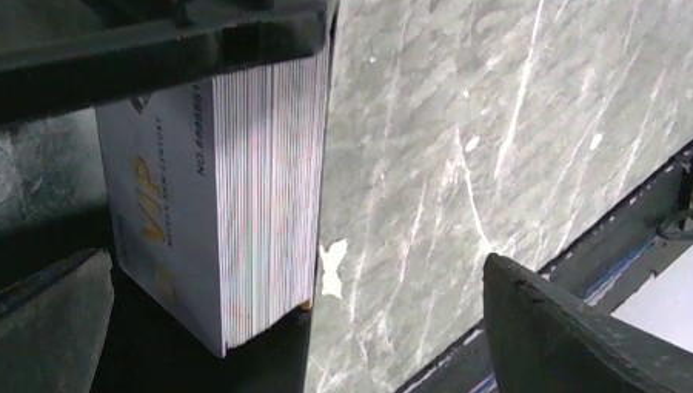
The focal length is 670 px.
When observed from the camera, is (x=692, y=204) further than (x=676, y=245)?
No

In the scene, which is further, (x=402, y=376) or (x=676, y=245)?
(x=676, y=245)

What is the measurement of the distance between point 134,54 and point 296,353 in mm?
116

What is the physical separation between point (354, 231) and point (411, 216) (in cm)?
3.4

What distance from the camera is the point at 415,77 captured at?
0.255 m

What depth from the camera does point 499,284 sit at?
0.134m

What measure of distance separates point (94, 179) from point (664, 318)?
57.4cm

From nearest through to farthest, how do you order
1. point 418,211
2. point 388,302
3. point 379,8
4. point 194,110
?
1. point 194,110
2. point 379,8
3. point 418,211
4. point 388,302

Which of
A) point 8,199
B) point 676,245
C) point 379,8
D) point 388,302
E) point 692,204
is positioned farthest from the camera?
point 676,245

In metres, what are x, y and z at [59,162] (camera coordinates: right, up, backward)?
(-0.080, 0.009, -0.181)

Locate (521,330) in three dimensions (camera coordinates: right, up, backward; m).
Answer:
(0.031, -0.024, -0.120)

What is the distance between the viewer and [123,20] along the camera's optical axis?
12.1cm

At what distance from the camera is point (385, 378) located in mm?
359

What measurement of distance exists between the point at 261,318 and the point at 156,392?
0.033 m

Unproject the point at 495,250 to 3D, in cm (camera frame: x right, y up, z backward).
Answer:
(8.0, -2.9, -36.1)

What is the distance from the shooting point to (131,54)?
0.095 m

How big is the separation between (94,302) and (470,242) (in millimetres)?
235

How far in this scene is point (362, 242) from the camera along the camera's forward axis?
0.942 feet

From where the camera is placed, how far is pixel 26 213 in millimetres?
182

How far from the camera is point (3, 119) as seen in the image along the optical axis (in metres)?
0.088

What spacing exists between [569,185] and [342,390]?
16.8 cm

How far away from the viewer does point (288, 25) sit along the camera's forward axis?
0.360 feet

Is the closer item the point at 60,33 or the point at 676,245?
the point at 60,33
